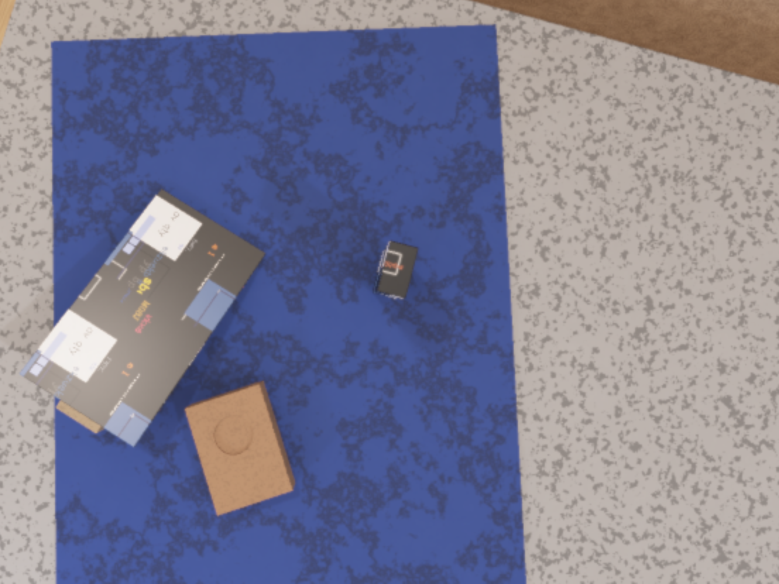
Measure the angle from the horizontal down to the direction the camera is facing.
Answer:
87 degrees
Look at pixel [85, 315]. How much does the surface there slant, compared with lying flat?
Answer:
16 degrees
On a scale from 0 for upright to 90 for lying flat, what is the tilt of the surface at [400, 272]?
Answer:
90 degrees
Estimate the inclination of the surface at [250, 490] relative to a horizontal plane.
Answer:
0 degrees
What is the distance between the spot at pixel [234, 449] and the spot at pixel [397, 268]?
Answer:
23.6 centimeters
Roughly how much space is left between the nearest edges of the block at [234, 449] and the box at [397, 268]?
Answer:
12.6 centimeters
